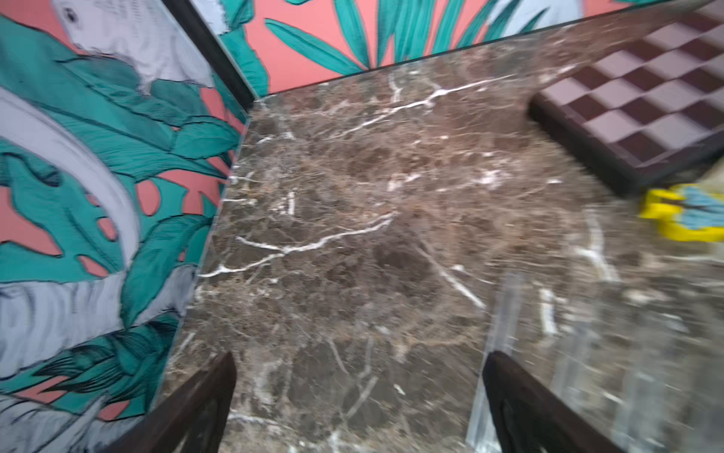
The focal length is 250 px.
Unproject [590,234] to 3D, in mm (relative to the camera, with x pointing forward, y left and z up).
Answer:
(249, -230, -14)

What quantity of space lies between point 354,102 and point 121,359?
469 mm

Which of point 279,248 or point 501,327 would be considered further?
point 279,248

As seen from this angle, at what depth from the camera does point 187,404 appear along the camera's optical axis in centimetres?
7.1

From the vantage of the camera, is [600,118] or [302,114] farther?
[302,114]

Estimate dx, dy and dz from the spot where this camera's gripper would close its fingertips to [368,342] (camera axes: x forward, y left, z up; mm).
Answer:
(167, -13, -68)

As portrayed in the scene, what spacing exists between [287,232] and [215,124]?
283 mm

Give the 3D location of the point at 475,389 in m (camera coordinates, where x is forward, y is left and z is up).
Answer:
(0.221, -0.104, -0.138)

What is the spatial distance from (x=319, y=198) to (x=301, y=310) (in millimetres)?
145

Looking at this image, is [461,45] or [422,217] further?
[461,45]

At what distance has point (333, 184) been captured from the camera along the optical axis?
14.67 inches

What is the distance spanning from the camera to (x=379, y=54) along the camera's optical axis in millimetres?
476

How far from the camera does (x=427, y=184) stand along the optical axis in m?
0.327

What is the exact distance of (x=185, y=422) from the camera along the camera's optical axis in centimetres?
6.9

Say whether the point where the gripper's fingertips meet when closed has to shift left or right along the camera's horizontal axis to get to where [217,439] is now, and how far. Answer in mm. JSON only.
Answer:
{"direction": "left", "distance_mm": 47}

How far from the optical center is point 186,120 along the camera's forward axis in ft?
1.373

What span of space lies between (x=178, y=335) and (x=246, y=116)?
17.07 inches

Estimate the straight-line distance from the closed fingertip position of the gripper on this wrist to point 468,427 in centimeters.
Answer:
18.6

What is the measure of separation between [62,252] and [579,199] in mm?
545

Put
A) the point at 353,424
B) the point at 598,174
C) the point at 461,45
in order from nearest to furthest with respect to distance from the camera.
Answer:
the point at 353,424, the point at 598,174, the point at 461,45

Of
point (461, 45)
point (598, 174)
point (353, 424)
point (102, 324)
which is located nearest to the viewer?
point (353, 424)

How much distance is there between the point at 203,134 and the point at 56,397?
367 mm

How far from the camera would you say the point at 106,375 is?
0.294m

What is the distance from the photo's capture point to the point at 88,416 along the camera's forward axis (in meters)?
0.276

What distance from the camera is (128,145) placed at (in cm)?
33.1

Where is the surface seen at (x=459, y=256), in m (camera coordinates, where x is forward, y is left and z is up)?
(0.276, -0.112, -0.037)

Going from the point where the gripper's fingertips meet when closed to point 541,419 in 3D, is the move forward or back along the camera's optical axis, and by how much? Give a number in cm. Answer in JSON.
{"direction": "back", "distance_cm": 2.8}
